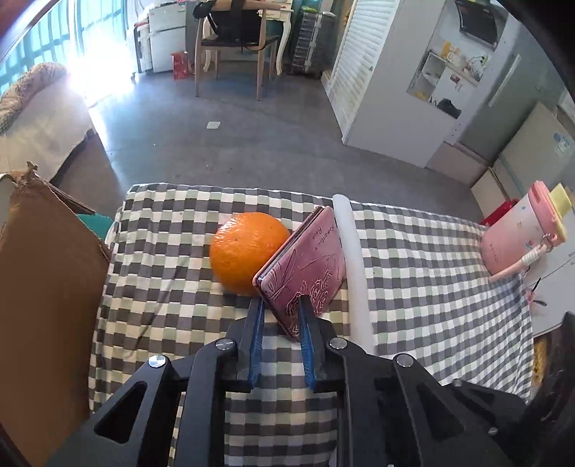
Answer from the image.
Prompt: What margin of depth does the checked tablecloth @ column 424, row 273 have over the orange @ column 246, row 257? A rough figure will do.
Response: about 55mm

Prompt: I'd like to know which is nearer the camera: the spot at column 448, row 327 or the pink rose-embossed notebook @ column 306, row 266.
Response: the pink rose-embossed notebook @ column 306, row 266

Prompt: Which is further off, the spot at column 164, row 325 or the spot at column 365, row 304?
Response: the spot at column 365, row 304

